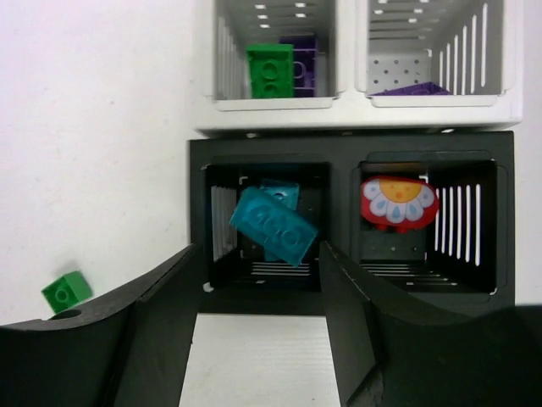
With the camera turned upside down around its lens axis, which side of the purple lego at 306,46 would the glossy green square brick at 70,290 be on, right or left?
Right

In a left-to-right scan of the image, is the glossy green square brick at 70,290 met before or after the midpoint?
Before

